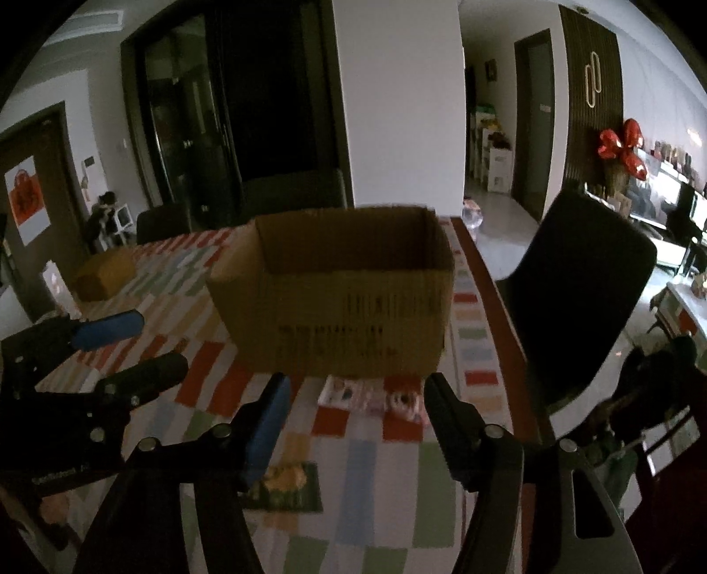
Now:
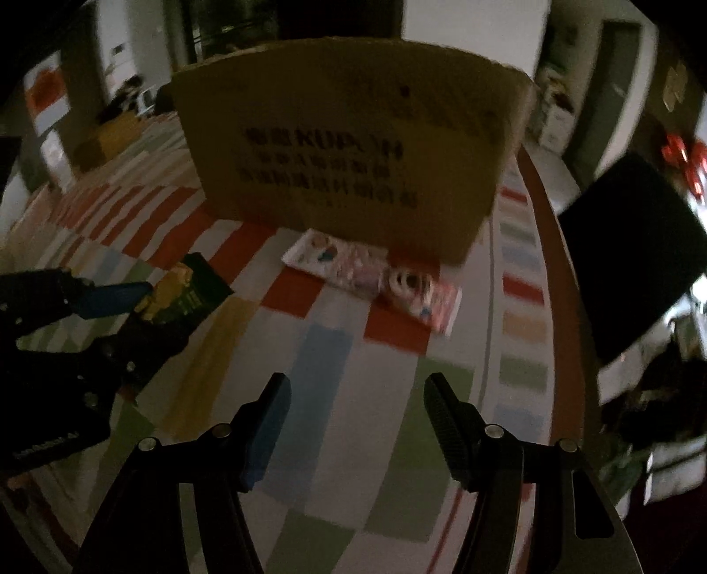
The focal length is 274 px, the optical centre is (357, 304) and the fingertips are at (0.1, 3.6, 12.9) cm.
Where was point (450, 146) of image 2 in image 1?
[410, 323]
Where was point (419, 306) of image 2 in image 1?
[412, 414]
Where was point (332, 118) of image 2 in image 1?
[337, 319]
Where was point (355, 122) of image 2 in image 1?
[351, 319]
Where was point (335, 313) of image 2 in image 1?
[361, 430]
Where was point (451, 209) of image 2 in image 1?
[419, 352]
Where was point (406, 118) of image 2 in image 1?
[382, 313]
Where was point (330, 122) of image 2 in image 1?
[336, 321]
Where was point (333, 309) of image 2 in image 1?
[359, 428]
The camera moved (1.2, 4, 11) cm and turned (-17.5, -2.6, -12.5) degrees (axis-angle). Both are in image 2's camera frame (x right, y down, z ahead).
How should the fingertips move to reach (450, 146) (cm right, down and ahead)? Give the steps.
Match in image 1: (410, 323)
Lens distortion: too large to triangulate
Depth by eye ≈ 12.2 cm
Right of the camera ≈ 4.9 cm
Down from the camera ≈ -8.4 cm
From the fingertips = (right, down, depth) - fingertips = (4.9, -8.4, 12.2) - (0.1, 3.6, 12.9) = (4.8, -12.0, -0.7) cm
Between the fingers? no
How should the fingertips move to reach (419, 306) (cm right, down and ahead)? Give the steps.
Match in image 1: (412, 414)
Lens distortion: too large to triangulate
Depth by eye ≈ 17.3 cm
Right of the camera = (x - centre x) × depth / focal length = (419 - 357) × 17.3 / 274 = 3.9 cm
Down from the camera = (y - centre y) × depth / focal length = (306 - 304) × 17.3 / 274 = 0.1 cm
From the fingertips = (right, down, depth) - fingertips = (3.9, 0.1, 17.3) - (0.1, 3.6, 12.9) = (3.8, -3.5, 4.4) cm
Between the fingers? no
